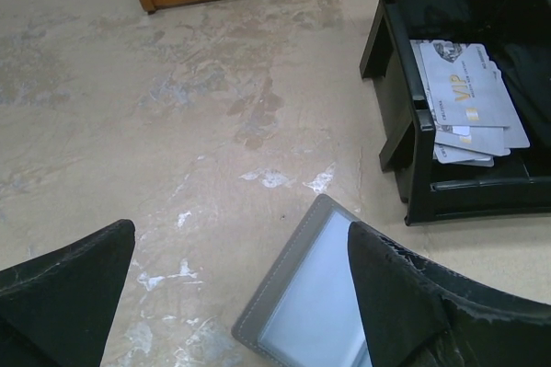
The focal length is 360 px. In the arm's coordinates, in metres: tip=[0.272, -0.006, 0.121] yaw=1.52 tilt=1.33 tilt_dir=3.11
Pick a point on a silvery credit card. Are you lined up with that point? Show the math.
Silvery credit card: at (464, 88)
Where the gripper would land if it went straight down: (258, 281)
Offset right in the picture ≈ 0.163 m
Offset up in the picture ≈ 0.139 m
Picture right, in the arm's axes = (cos(yaw), sin(yaw)) = (cos(1.52), sin(1.52)) = (0.051, 0.999)
Picture up, in the arm's axes = (-sin(yaw), cos(yaw)) = (-0.999, 0.051)
Move = offset right * picture right + offset up * picture up = 0.163 * (0.051, 0.999) + 0.139 * (-0.999, 0.051) = (-0.131, 0.170) m
Goal = tip + move = (0.272, -0.006) + (-0.131, 0.170) = (0.141, 0.164) m
Distance to move = sqrt((-0.131)^2 + 0.170^2) = 0.215 m
Lined up (within 0.02 m)? 0.215 >= 0.02, so no
